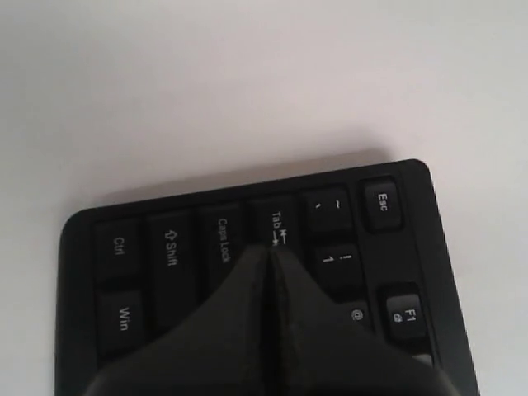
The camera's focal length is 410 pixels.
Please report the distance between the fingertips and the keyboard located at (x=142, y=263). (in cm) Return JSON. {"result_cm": 5.1}
